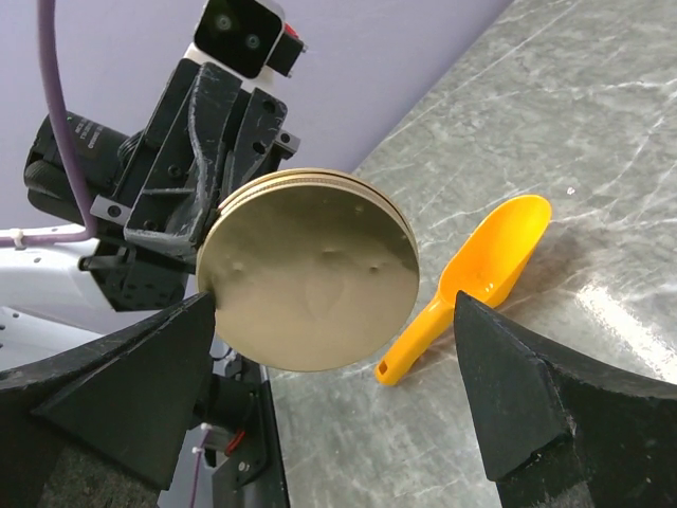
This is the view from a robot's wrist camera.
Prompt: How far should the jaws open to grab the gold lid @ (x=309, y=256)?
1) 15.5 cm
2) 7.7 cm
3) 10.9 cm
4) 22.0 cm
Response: 2)

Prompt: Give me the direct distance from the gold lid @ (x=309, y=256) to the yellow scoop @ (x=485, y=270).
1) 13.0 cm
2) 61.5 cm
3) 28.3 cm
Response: 3)

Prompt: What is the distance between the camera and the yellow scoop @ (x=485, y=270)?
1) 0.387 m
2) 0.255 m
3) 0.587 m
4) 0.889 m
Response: 1)

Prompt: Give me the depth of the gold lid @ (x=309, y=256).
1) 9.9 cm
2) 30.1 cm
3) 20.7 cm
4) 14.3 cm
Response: 4)

